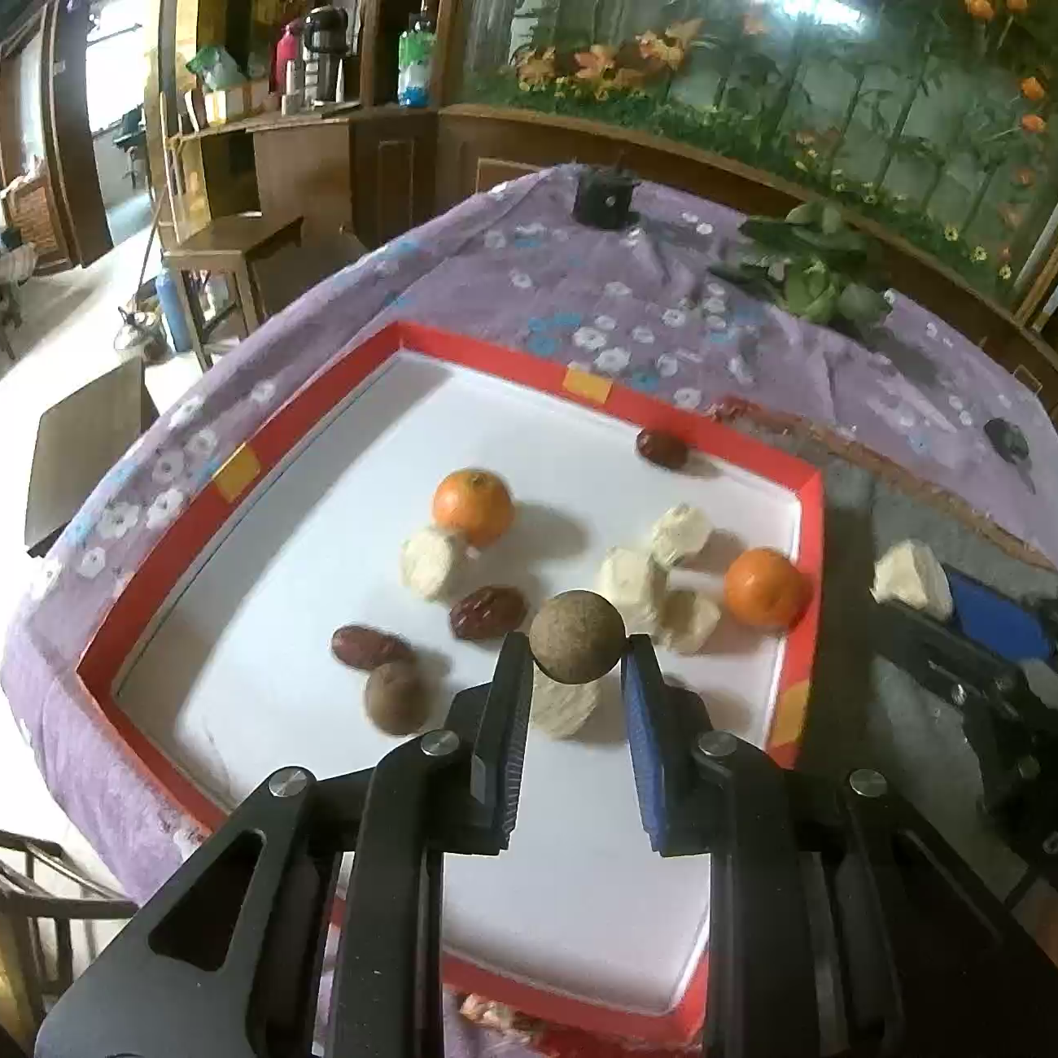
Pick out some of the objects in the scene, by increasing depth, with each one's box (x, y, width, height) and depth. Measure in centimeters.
1. white tray with red border: [79, 323, 744, 720]; 16.2 cm
2. red dried date: [330, 625, 85, 46]; 16.4 cm
3. red dried date: [450, 586, 77, 54]; 18.0 cm
4. red dried date: [636, 429, 53, 41]; 25.4 cm
5. green leafy plant: [712, 203, 178, 127]; 37.9 cm
6. small black pot: [572, 168, 67, 62]; 44.0 cm
7. wooden stool: [164, 215, 139, 154]; 91.8 cm

